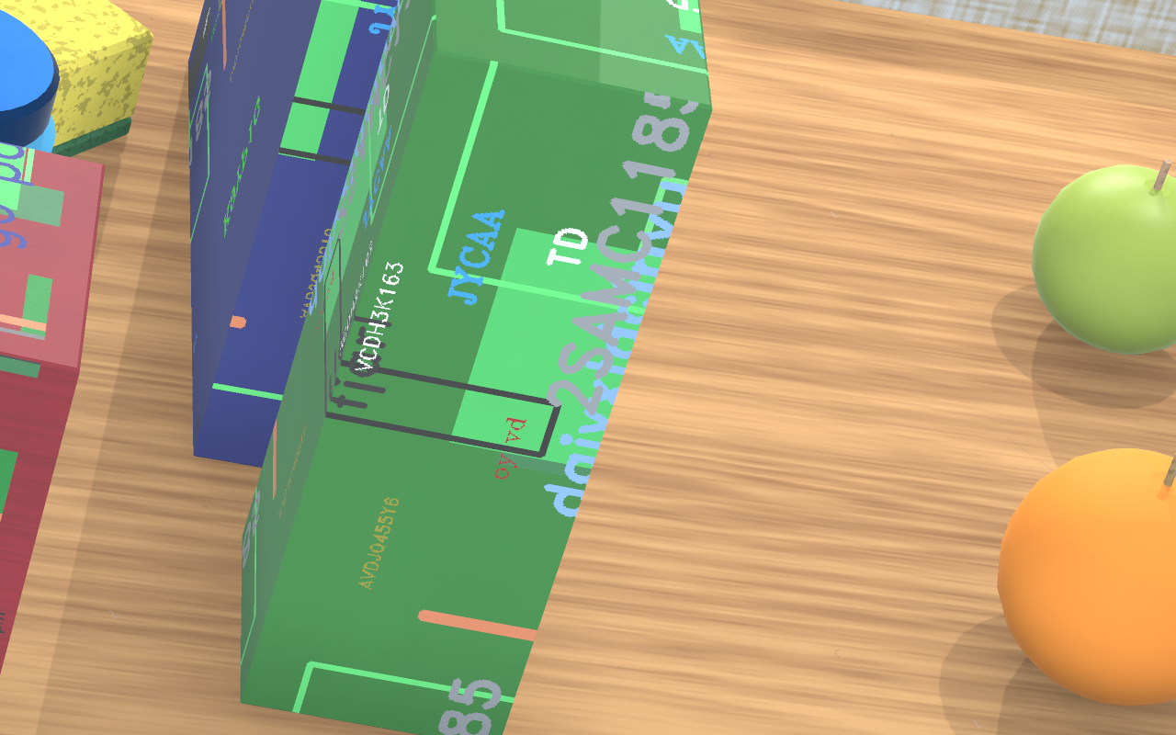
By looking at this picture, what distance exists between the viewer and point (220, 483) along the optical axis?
146.5 cm

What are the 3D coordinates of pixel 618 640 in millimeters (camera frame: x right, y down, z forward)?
(9, 76, 1456)

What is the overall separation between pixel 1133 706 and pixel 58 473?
0.311m

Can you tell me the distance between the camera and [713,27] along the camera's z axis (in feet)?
5.697

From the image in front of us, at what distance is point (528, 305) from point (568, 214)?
0.029m

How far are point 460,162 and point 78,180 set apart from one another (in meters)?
0.096

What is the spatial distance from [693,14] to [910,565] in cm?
25.8

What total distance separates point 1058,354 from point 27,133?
38.1 cm

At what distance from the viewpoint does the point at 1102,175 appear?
5.332ft

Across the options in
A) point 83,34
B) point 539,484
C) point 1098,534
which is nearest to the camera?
point 539,484

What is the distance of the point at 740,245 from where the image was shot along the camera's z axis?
5.360 feet

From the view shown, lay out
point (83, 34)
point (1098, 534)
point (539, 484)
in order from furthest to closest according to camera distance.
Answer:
point (83, 34), point (1098, 534), point (539, 484)

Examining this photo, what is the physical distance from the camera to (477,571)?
1367 mm

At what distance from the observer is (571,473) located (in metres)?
1.350

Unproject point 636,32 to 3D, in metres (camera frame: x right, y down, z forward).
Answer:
(0.012, -0.083, 1.305)

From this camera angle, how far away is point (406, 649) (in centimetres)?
138.1

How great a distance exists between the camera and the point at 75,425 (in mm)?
1469

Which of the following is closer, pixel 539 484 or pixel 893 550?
pixel 539 484

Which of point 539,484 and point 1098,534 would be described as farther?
point 1098,534

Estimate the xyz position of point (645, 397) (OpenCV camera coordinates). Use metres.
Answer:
(0.017, 0.009, 1.554)

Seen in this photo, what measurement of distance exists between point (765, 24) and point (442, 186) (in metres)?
0.466

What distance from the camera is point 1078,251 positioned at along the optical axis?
1.611 meters

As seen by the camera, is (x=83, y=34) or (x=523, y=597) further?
(x=83, y=34)
